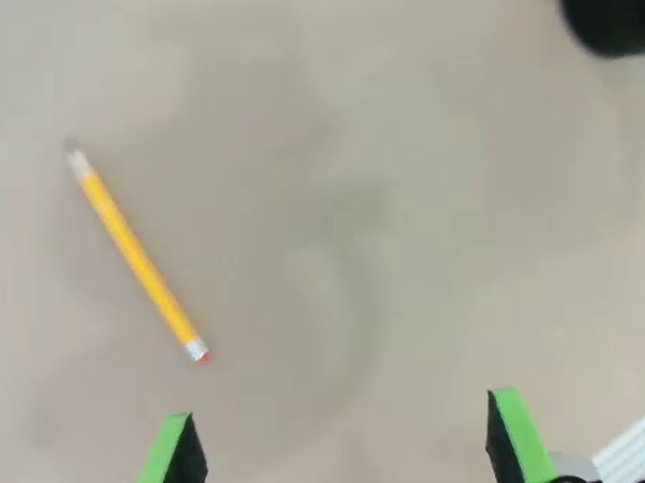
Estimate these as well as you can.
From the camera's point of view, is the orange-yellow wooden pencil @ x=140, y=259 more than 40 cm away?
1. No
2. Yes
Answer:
1. No
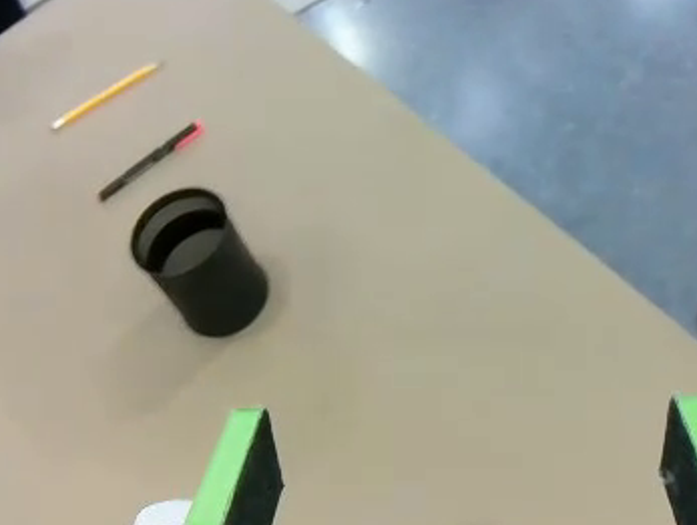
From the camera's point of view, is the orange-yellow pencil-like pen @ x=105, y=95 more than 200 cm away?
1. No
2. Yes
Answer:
1. No
